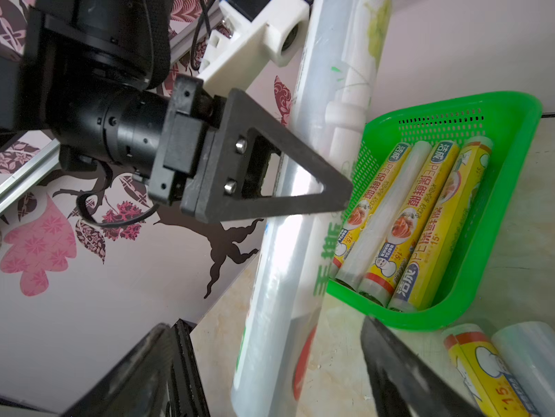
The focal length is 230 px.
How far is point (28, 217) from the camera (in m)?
0.434
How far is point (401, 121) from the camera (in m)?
0.477
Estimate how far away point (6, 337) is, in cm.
45.3
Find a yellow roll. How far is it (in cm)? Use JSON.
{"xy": [481, 371], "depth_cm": 21.7}
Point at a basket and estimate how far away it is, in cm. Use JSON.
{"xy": [503, 180], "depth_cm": 26.6}
